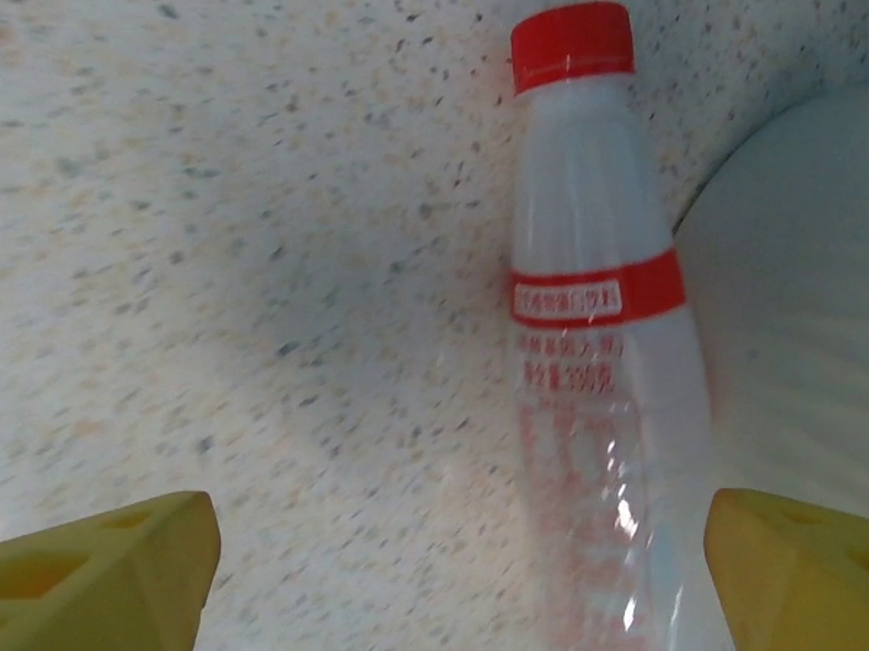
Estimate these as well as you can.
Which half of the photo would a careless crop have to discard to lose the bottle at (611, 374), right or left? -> right
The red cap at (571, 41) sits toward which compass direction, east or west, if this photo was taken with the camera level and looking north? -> east
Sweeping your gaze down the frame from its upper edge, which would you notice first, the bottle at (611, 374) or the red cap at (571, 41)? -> the red cap
